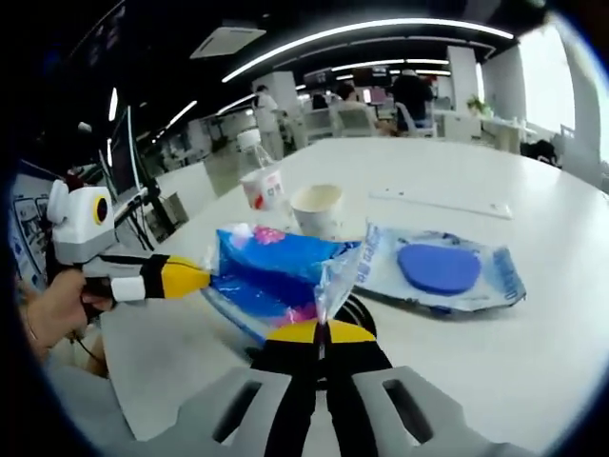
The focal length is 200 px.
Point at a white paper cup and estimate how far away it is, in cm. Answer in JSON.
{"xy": [322, 200], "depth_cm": 27.2}
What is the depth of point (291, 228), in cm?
34.7
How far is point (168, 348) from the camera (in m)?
0.18
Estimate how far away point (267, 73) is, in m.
4.00
